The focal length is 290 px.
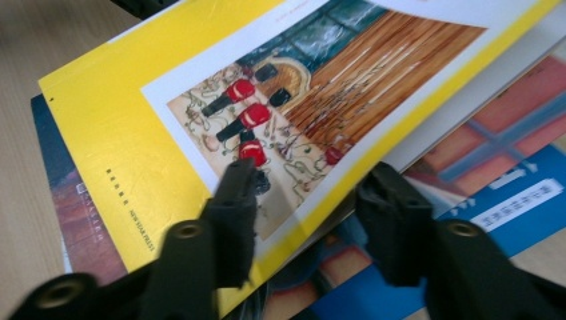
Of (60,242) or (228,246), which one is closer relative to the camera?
(228,246)

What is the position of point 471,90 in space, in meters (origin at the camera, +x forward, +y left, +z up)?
(0.121, -0.080, 0.030)

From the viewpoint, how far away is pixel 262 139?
12.1 cm

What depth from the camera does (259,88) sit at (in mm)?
132

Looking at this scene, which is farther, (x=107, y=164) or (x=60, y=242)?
(x=60, y=242)

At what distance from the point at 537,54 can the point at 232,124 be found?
0.438ft

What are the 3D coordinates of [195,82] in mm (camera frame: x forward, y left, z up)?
(136, 41, 37)

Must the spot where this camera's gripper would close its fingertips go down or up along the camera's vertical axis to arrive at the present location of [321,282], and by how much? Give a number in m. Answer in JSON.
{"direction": "down", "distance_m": 0.041}

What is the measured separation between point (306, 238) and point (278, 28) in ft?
0.34

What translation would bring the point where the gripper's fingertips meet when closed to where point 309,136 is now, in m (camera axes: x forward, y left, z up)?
(0.007, -0.002, 0.016)

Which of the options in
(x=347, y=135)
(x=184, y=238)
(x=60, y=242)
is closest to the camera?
(x=184, y=238)

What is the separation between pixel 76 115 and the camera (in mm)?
134

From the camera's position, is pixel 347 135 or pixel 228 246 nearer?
pixel 228 246

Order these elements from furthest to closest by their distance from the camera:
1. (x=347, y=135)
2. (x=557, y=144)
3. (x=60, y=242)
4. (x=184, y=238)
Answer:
(x=60, y=242)
(x=557, y=144)
(x=347, y=135)
(x=184, y=238)

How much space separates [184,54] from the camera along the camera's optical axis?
0.14 metres

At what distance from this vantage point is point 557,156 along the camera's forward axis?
0.14m

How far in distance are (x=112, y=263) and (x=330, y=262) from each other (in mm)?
89

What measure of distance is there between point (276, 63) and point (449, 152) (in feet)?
0.28

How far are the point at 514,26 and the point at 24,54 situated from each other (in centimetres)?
32.9

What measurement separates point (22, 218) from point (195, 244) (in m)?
0.19

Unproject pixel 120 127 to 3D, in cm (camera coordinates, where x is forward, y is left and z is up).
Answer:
(12.9, 7.2, 1.5)

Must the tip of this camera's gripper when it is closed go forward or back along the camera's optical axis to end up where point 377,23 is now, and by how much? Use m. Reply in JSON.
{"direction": "forward", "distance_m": 0.028}

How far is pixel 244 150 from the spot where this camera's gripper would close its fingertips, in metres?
0.03

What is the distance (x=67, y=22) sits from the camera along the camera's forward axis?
0.25m

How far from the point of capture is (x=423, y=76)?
0.397 feet

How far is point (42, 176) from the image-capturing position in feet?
0.63

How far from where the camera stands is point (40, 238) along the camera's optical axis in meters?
0.18
